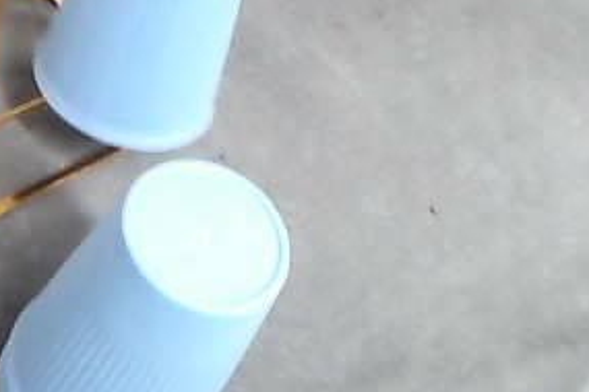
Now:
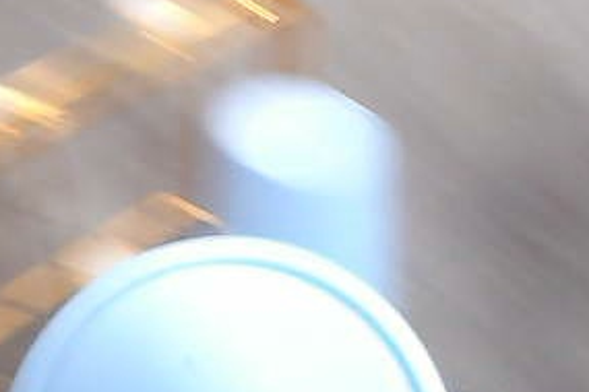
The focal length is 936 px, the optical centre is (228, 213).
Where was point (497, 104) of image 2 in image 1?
out of view
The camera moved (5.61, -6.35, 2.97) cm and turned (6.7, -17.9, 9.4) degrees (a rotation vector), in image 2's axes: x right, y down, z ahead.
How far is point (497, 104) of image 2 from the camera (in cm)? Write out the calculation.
Same point in image 1: out of view, so can't triangulate
Depth by eye ~ 56.1 cm
